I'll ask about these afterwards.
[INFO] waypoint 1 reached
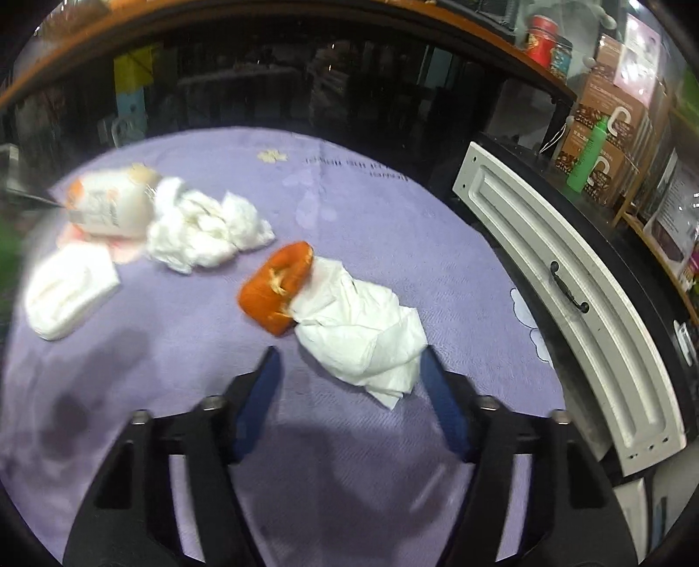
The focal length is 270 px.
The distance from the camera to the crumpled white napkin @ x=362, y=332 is 0.125 m.
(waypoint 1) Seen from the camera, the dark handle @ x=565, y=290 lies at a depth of 0.337 m.
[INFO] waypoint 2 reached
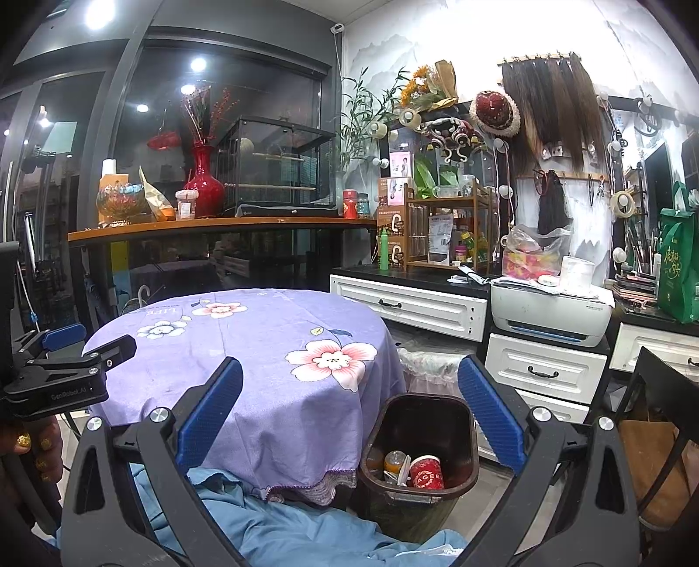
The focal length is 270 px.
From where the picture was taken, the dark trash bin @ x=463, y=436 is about 0.496 m away.
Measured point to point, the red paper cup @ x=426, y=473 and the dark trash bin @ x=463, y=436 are 0.130 m apart.
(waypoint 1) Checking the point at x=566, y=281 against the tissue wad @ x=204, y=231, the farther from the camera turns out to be the point at x=566, y=281.
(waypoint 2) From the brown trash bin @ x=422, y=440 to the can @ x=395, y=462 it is 0.095 m.
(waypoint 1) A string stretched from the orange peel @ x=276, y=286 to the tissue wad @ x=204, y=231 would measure 0.069 m.
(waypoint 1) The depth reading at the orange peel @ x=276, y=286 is 0.138 m.
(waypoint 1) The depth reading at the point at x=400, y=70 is 1.239 m.
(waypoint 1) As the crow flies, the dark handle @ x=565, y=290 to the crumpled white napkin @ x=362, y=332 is 0.409 m.
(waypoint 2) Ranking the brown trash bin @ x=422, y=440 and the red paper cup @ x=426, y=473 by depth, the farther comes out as the brown trash bin.
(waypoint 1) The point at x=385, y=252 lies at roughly 0.202 m from the camera.
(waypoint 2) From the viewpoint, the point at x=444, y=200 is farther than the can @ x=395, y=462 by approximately 0.464 m.
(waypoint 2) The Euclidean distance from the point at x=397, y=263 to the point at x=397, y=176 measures 0.463 m.
